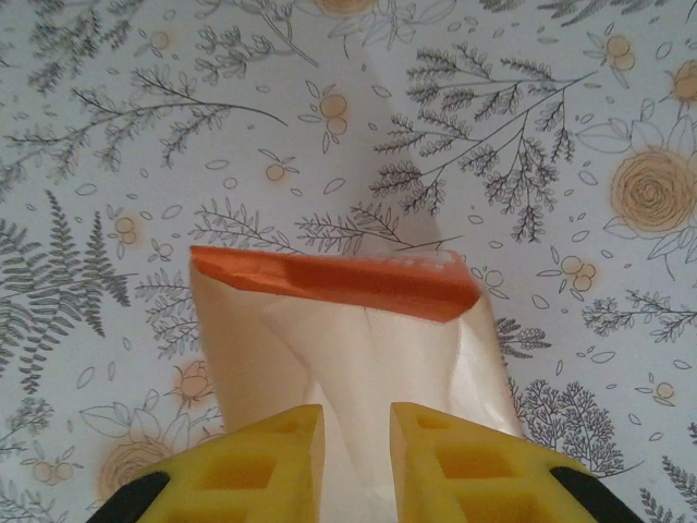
Tell me the distance from the viewpoint to the point at (668, 467). Reply in plain English.
Looks like 19.5 cm.
How far does the point at (449, 408) lie from the point of view of this shot? Reply in plain English.
It's 19.7 cm away.
How far into the scene is the point at (180, 125), counting from the camera? Reply in plain English.
Looks like 20.9 cm.
Please tell me the depth of the point at (75, 98) as seen from the camera. Reply in plain English.
Around 21.1 cm.
Tell me if the point at (326, 497) is nearer to the camera than 40 cm. Answer yes or no.
yes
distance from the point at (668, 467) to the point at (614, 465)? Reply in plain English.
Estimated: 2.4 cm.
